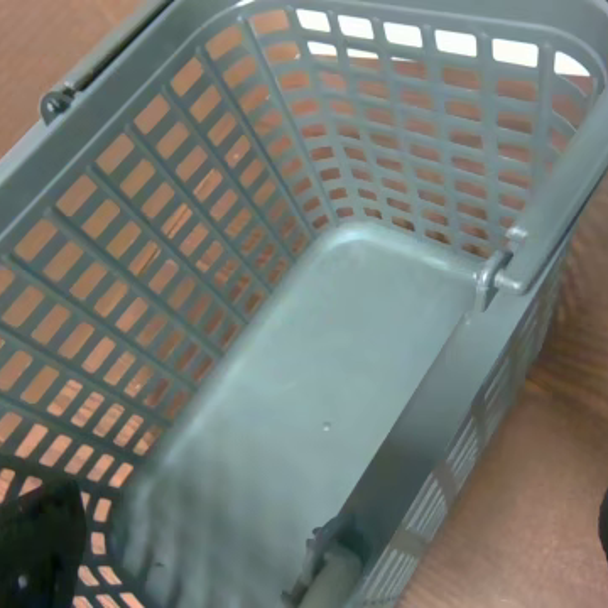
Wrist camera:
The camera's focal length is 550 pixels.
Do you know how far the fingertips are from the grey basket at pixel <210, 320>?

approx. 15.3 inches

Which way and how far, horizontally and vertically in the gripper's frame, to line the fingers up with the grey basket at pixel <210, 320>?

4.4 inches left / 5.7 inches down

